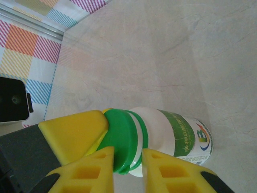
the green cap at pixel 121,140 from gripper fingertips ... 1.1 cm
